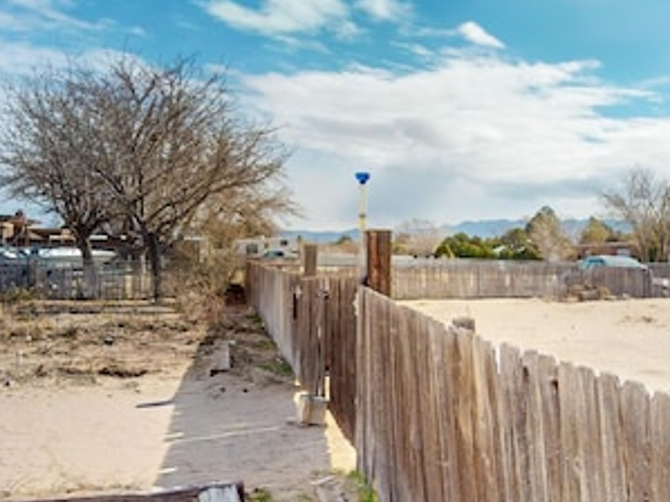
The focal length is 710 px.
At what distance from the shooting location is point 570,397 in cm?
190

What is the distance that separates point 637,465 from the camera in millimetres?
1602

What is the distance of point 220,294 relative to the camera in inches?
765

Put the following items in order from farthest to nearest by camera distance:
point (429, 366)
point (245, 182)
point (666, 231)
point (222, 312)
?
point (666, 231), point (245, 182), point (222, 312), point (429, 366)

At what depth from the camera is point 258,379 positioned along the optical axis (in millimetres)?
8890

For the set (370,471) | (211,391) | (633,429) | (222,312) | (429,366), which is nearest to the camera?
(633,429)

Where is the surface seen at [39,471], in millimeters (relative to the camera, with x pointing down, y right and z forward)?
(1747, -2326, 5412)

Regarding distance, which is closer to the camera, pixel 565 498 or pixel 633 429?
pixel 633 429

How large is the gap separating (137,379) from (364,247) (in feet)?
15.8

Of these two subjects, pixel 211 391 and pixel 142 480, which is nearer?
pixel 142 480

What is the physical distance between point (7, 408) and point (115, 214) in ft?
47.3

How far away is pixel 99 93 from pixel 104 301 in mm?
6083

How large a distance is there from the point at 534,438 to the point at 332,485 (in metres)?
3.11

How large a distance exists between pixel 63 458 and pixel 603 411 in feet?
17.0

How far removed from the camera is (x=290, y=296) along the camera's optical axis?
934 cm

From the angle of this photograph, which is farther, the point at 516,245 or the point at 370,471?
the point at 516,245

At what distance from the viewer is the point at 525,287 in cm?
3065

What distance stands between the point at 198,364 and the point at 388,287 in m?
5.32

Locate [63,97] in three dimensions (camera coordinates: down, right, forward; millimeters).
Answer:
(-4460, -8035, 21467)

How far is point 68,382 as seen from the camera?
9.07m

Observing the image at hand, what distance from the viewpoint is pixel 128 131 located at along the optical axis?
20234 mm

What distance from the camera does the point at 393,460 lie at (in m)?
4.06

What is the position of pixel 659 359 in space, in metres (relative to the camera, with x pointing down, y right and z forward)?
(1.85, 5.46, 11.71)
